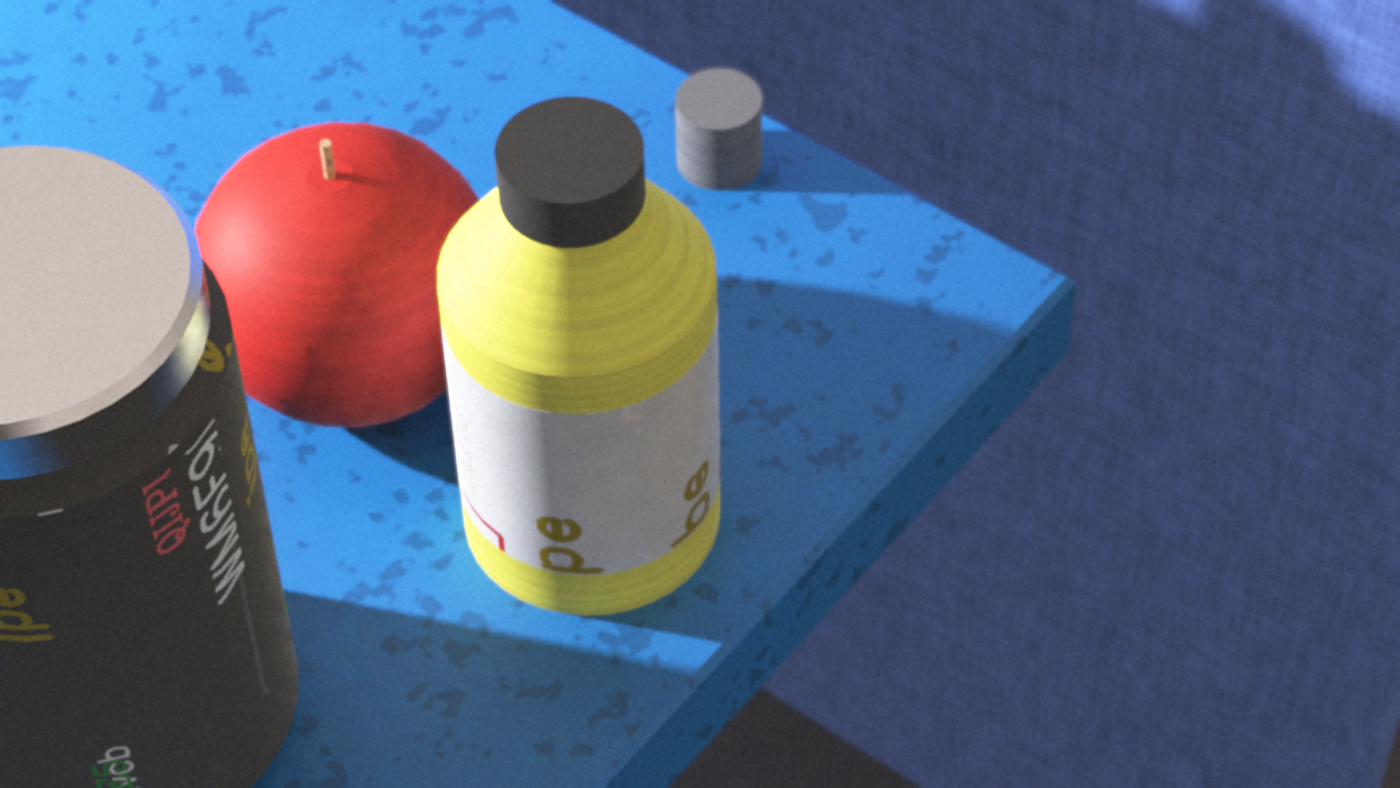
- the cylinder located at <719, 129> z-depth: 76.8 cm
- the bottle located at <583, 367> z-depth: 63.7 cm
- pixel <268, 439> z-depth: 73.4 cm
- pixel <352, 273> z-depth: 68.9 cm
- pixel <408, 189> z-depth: 70.0 cm
